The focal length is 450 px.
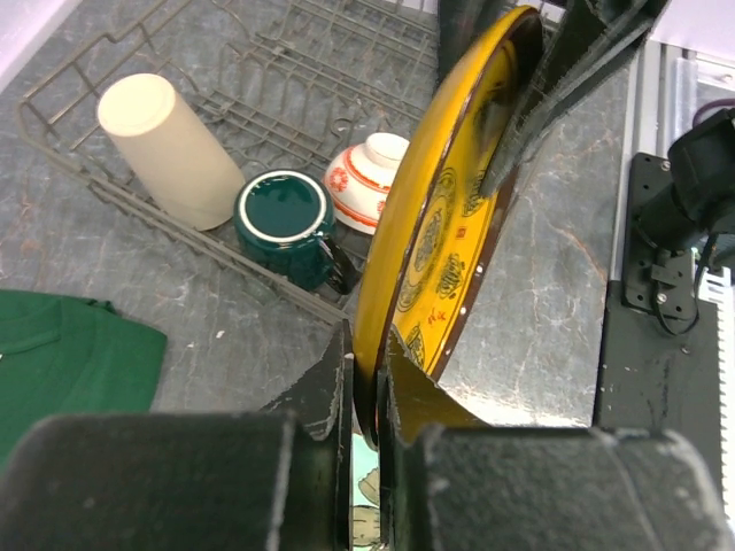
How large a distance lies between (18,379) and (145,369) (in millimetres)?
98

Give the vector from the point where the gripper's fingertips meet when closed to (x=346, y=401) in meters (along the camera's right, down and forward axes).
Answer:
(-0.004, 0.005, -0.064)

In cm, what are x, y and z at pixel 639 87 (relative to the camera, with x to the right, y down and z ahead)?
(34.6, -24.8, 58.2)

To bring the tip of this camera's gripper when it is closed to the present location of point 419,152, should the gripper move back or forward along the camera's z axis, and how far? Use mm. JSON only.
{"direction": "back", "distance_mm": 48}

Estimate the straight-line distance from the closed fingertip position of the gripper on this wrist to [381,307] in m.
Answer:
0.05

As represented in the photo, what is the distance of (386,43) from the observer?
571 millimetres

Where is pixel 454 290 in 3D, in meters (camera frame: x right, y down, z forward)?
(0.039, 0.007, 0.219)

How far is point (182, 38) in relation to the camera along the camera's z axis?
21.84 inches

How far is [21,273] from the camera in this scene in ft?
1.39

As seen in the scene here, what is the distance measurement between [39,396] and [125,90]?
0.836ft

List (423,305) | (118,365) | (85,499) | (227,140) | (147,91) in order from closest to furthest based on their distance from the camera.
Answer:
(85,499), (423,305), (147,91), (118,365), (227,140)

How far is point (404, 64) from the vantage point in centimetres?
56.1

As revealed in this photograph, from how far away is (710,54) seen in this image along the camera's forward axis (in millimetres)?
606

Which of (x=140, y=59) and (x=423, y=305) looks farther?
(x=140, y=59)

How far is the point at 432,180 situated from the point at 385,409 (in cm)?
4.9

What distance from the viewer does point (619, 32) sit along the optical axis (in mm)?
137

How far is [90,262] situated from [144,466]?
48.0 centimetres

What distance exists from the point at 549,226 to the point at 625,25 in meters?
0.37

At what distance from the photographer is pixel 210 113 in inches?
19.90

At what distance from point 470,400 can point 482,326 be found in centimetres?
7.2

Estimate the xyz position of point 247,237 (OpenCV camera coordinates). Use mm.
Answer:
(-100, -32, 354)

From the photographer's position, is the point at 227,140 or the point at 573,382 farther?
the point at 227,140

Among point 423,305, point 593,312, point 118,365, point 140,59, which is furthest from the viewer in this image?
point 140,59

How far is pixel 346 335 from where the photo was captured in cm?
12.9

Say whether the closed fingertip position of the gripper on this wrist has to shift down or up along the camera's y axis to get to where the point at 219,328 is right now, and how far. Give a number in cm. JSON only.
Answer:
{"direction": "down", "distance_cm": 3.0}

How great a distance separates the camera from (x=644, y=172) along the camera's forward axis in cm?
51.5
